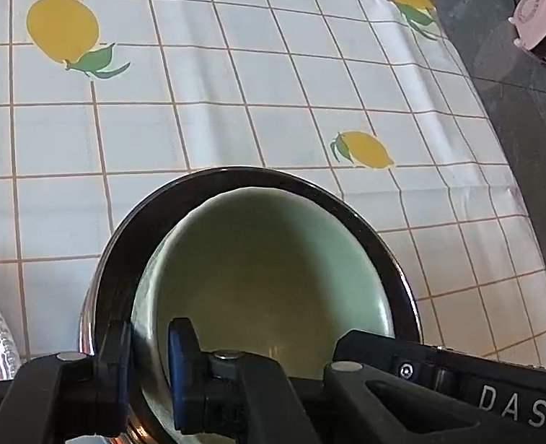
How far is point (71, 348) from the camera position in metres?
0.228

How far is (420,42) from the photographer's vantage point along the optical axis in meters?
0.452

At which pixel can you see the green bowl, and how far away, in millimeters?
(268, 257), 195 millimeters

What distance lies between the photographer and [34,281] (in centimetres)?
23.2

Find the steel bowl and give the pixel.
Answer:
(113,257)

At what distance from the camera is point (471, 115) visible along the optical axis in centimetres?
43.8

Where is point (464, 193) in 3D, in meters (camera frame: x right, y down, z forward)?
(0.145, -0.020, 0.385)

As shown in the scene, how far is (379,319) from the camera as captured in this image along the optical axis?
0.190 meters

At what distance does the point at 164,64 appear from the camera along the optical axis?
31.9 cm

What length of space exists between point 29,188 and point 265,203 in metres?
0.137

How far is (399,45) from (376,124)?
4.00 inches

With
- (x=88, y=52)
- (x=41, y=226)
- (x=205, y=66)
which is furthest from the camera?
(x=205, y=66)

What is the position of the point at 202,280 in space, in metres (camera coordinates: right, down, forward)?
(-0.024, 0.020, 0.182)

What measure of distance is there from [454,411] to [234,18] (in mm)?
336

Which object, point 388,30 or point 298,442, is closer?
point 298,442

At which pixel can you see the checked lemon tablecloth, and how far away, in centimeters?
(225, 48), 34.8 centimeters

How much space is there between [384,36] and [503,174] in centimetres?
15.2

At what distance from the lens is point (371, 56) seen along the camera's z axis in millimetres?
410

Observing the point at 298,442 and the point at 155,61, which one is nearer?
the point at 298,442

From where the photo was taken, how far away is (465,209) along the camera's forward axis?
1.243 feet
